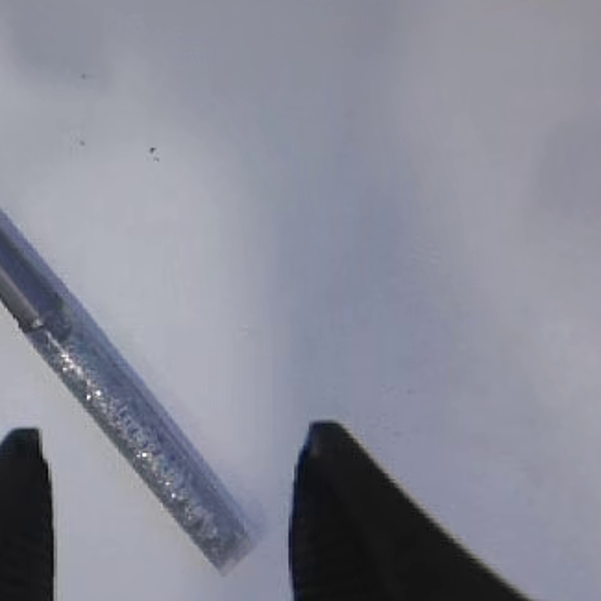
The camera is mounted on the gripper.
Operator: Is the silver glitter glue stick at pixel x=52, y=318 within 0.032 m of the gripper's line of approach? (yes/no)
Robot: No
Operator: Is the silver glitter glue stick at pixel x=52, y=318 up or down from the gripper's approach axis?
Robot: Down.
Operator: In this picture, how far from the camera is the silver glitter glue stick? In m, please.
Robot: Roughly 0.247 m.
